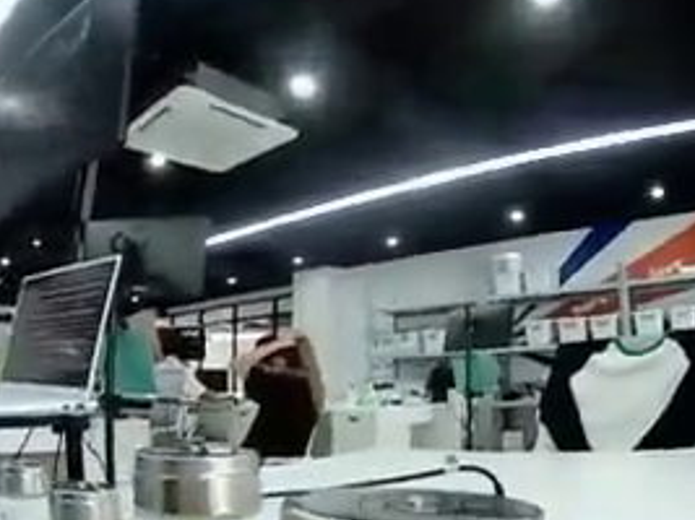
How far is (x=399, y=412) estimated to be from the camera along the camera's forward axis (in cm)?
367.7

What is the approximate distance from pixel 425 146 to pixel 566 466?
3.799 m

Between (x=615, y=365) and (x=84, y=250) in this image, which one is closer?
(x=84, y=250)

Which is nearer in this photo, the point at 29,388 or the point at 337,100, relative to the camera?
the point at 29,388

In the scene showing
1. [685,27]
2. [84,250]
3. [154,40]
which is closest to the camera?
[84,250]

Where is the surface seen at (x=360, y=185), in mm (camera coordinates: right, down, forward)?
(113, -688, 5077)

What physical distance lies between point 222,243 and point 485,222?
2767 mm

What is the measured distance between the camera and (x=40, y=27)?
2.795 metres

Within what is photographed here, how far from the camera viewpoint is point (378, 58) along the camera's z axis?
336.1cm

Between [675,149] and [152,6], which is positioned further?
[675,149]

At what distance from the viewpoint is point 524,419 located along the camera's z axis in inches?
189.36

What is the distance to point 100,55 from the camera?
0.803 m

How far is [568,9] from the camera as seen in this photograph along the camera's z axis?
271.5 cm

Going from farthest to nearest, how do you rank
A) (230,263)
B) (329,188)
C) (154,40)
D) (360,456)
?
1. (230,263)
2. (329,188)
3. (154,40)
4. (360,456)

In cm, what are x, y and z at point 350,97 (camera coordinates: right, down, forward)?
(0.2, -115.6, 380.0)

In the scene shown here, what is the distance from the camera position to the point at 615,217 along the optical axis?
503.2 centimetres

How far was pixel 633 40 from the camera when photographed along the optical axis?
2858mm

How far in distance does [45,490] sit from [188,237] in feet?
6.249

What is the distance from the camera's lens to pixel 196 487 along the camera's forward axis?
188 millimetres

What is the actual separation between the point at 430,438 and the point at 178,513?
397.8cm

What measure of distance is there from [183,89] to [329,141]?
5.372 ft

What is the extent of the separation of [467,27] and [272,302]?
3.727 m

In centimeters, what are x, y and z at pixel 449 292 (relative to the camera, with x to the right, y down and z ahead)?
(105.5, 33.5, 567.9)
